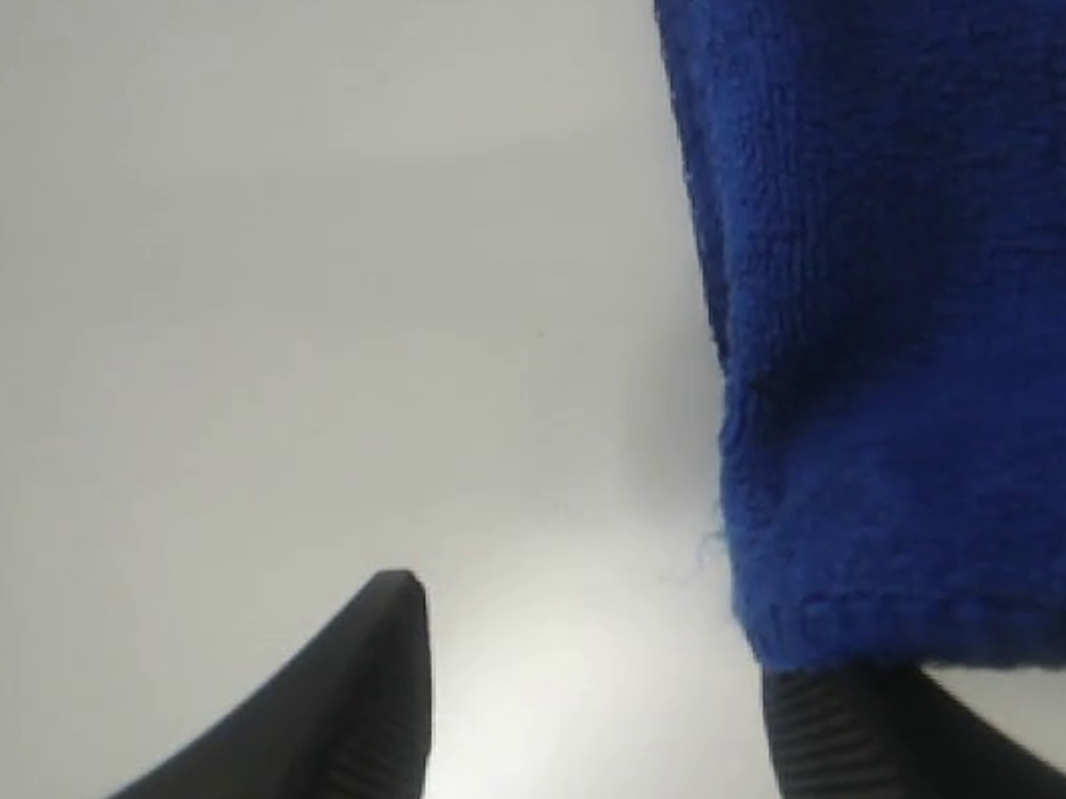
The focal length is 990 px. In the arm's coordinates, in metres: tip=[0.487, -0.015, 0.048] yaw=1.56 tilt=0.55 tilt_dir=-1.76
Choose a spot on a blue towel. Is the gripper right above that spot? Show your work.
Blue towel: at (858, 99)
Where the gripper would land: (735, 513)
Gap right in the image ~ 0.016 m
Gap up in the image ~ 0.063 m
Image right, in the arm's axes = (cos(yaw), sin(yaw)) = (cos(1.56), sin(1.56)) = (0.011, 1.000)
Image up, in the arm's axes = (-sin(yaw), cos(yaw)) = (-1.000, 0.011)
Move = gap right * image right + gap up * image up = 0.016 * (0.011, 1.000) + 0.063 * (-1.000, 0.011) = (-0.063, 0.017) m
Goal = tip + move = (0.487, -0.015) + (-0.063, 0.017) = (0.424, 0.002) m
Distance to move = sqrt((-0.063)**2 + 0.017**2) = 0.065 m
Lined up (within 0.02 m)? 0.065 >= 0.02, so no
